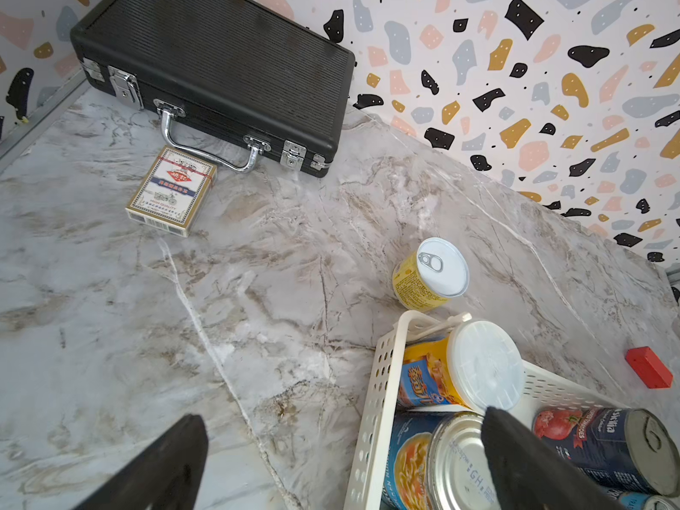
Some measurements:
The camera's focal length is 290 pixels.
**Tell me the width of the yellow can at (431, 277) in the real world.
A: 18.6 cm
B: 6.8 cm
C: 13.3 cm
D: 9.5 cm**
D

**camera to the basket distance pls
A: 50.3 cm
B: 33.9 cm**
B

